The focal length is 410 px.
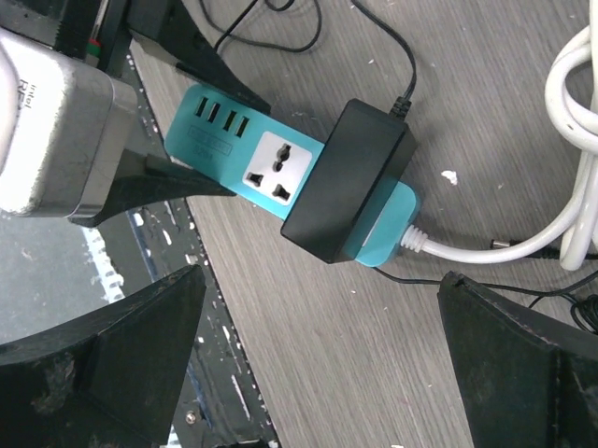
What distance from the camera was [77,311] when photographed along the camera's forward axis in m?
0.405

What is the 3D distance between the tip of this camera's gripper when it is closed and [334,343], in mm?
144

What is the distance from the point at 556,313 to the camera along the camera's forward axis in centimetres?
20.8

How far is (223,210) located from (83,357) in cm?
22.9

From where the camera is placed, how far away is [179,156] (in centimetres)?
25.4

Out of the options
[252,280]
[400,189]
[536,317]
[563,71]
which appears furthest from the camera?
[252,280]

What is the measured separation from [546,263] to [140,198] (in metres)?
0.212

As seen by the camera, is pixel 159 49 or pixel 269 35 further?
pixel 269 35

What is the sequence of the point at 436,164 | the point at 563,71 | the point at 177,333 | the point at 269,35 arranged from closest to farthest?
1. the point at 177,333
2. the point at 563,71
3. the point at 436,164
4. the point at 269,35

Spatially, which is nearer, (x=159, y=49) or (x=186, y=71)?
(x=159, y=49)

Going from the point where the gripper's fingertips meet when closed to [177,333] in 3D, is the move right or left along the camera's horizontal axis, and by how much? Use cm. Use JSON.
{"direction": "left", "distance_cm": 4.5}

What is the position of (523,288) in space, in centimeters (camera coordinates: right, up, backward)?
(12.5, -3.6, -21.5)

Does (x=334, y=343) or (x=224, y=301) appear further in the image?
(x=224, y=301)

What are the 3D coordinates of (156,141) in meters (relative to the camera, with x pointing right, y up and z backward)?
(-0.111, 0.065, -0.327)

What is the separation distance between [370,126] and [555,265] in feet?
0.415

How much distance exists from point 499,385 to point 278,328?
0.709 ft

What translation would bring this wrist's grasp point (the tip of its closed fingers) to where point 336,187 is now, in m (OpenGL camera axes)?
(0.010, 0.037, -0.038)

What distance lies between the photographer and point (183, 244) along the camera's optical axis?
1.080ft

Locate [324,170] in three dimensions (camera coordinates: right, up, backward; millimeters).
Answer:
(12, 25, -189)

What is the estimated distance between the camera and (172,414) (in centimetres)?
12.3

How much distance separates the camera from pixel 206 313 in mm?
330

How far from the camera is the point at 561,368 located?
0.069 meters

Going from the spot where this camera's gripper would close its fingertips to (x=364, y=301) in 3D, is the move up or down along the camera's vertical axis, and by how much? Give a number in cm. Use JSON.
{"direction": "down", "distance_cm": 3.1}

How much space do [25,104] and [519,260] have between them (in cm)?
22.3

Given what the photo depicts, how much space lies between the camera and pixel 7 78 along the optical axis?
0.310 ft

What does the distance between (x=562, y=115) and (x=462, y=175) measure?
73mm

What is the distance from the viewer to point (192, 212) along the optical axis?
32.0cm
